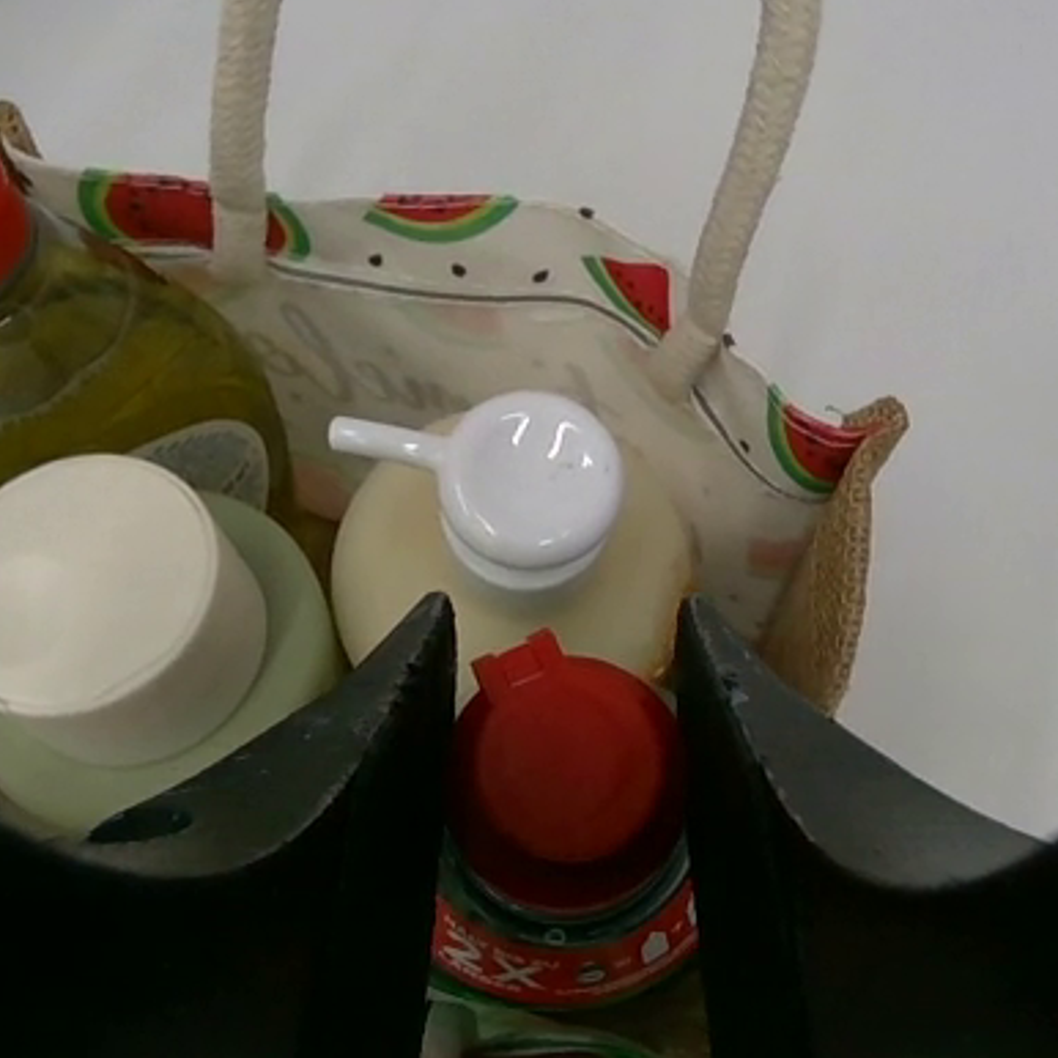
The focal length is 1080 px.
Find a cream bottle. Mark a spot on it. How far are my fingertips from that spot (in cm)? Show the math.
Where the fingertips would meet: at (567, 615), depth ≈ 14.9 cm
Cream bottle: at (513, 508), depth ≈ 17.1 cm
Ahead = object depth − fingertip depth = 17.1 − 14.9 = 2.2 cm
Right of the fingertips ≈ -0.9 cm
Down from the fingertips ≈ -1.4 cm
Total distance = √(ahead² + right² + down²) = √(2.2² + (-0.9)² + (-1.4)²) = 2.8 cm
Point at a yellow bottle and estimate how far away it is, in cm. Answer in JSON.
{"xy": [6, 343], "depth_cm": 17.8}
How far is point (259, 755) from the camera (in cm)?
9.1
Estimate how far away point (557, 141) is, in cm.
43.7
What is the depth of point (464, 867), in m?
0.128
